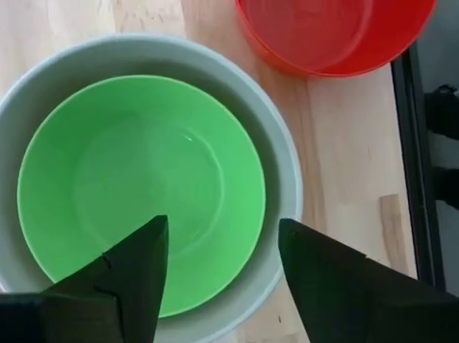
| Image up/down needed from the gripper's centerline for the small round red plastic bowl at pixel 316,37 | Up. |
| lateral and vertical end effector move to the green bowl at pixel 140,153 | Left: 4.5 centimetres, up: 0.2 centimetres. |
| sideways move to the small round red plastic bowl at pixel 316,37 | Right: 7.2 centimetres. |
| the small round red plastic bowl at pixel 316,37 distance along gripper axis | 13.8 centimetres. |
| the white bowl at pixel 114,56 approach-axis distance ahead of gripper | 5.6 centimetres. |
| end effector advance needed to reach the green bowl at pixel 140,153 | 9.3 centimetres. |
| L/R of the white bowl at pixel 114,56 w.r.t. gripper | Left. |
